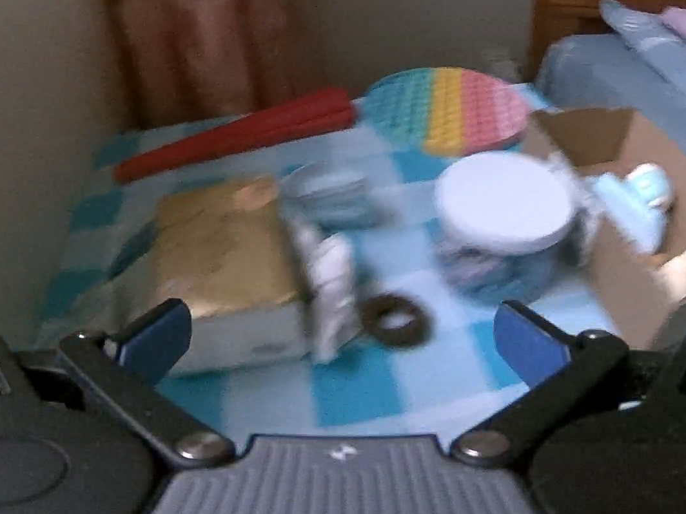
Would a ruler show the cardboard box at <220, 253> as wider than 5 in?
no
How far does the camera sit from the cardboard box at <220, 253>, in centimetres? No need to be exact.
Estimated at 31 cm.
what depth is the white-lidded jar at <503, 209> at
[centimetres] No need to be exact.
Looks like 31 cm.
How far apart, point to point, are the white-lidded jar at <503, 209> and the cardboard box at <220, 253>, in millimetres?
Just about 190 mm.
